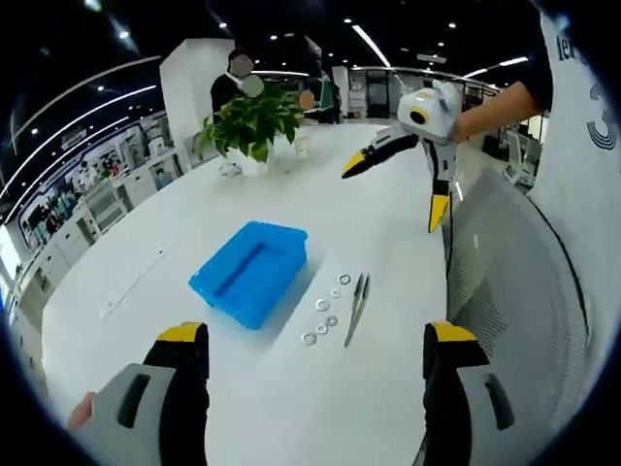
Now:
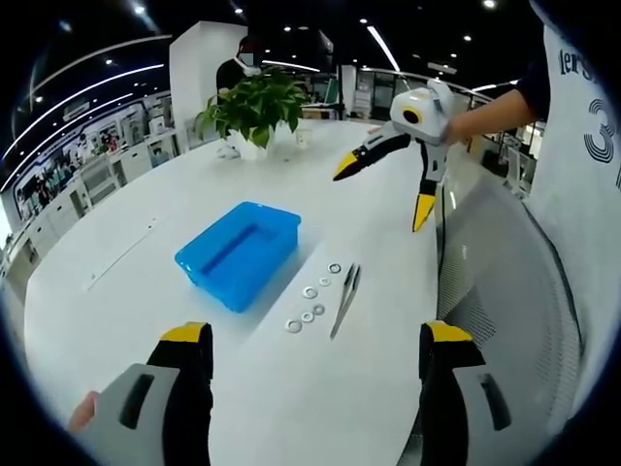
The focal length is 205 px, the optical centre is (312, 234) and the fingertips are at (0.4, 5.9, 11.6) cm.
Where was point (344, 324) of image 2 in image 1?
[356, 333]
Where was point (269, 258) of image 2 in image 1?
[279, 276]
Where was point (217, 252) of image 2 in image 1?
[229, 274]
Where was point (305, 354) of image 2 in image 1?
[320, 365]
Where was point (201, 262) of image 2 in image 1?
[215, 284]
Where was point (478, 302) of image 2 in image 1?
[489, 297]
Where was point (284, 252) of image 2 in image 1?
[294, 268]
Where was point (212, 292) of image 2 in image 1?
[228, 312]
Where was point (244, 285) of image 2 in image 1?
[257, 303]
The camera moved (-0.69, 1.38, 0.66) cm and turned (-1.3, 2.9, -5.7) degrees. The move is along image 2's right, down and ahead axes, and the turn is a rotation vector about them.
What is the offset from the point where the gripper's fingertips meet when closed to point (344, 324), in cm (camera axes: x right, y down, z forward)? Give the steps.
Same point in image 1: (356, 333)
Lens distortion: small
With the camera's turn undone = (356, 333) rotated by (1.3, -2.9, 5.7) degrees = (335, 330)
Shift in x = 335 - 344 = -9 px, too small to triangulate
Depth by eye ≈ 23.1 cm
Right of the camera ≈ 3.8 cm
Down from the camera ≈ 11.0 cm
Offset = (right, down, depth) - fingertips = (3.8, 11.0, 23.1) - (0.4, 5.9, 11.6) = (3.4, 5.1, 11.5) cm
Between the fingers? no
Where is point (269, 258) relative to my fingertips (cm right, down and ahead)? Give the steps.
Same point in image 1: (279, 276)
Lens distortion: small
With the camera's turn undone = (279, 276) rotated by (1.3, -2.9, 5.7) degrees = (265, 268)
Shift in y = 268 - 258 = 10 px
Pixels from centre = 268 - 234 = 34 px
Depth = (focal length * move down - pixels from centre * move ahead) / shift = (205 * 1.38 - 34 * 0.66) / 10 = (282.9 - 22.44) / 10 = 260.46 / 10 = 26.0 cm
Right of the camera ≈ -5.6 cm
Down from the camera ≈ 3.2 cm
Offset = (right, down, depth) - fingertips = (-5.6, 3.2, 26.0) - (0.4, 5.9, 11.6) = (-6.0, -2.7, 14.4) cm
Between the fingers? no
